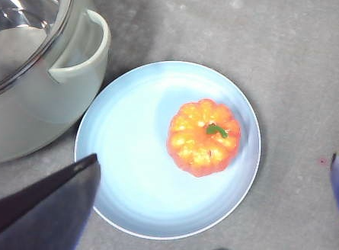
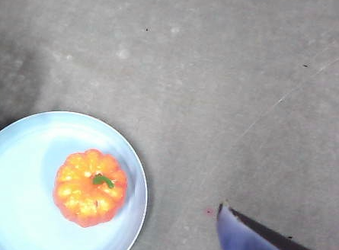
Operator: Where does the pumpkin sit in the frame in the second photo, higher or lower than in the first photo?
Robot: lower
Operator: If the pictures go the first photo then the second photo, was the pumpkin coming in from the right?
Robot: yes
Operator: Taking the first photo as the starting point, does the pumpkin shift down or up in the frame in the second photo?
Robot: down
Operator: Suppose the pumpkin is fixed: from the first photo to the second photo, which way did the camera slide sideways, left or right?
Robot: right
